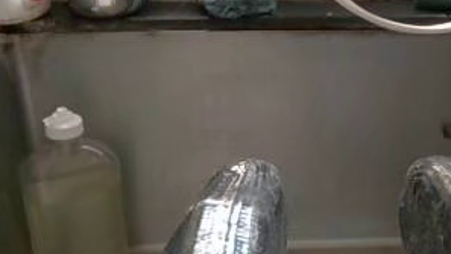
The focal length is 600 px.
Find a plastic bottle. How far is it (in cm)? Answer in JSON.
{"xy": [70, 178], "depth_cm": 48.9}
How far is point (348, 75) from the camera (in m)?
0.537
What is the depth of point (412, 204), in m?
0.100
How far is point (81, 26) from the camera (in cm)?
50.3
